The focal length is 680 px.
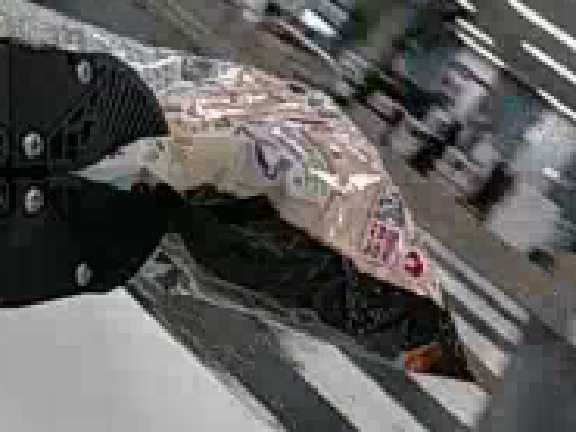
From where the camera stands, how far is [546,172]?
10608mm

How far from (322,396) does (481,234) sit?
17.623ft

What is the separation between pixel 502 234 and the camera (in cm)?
835.3

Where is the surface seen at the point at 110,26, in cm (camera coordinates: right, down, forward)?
(-133.8, -145.7, 528.4)

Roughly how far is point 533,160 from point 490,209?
2278 mm

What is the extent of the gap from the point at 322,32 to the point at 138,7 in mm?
4104

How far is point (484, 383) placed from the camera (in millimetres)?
3463

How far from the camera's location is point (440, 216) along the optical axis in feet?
23.325

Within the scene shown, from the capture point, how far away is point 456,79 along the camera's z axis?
10.032 m

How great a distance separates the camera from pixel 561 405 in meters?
4.028

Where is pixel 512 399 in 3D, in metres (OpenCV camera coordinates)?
(1.198, 0.982, 3.557)

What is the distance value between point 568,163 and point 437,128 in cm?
269.1

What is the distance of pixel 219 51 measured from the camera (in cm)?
720.6

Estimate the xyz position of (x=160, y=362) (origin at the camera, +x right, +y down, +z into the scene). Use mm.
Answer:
(-98, 114, 557)

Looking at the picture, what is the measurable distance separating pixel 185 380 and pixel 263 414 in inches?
61.53

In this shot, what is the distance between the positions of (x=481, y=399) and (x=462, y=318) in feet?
3.761

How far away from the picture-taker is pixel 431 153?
9.185 m

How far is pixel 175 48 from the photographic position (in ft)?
20.546
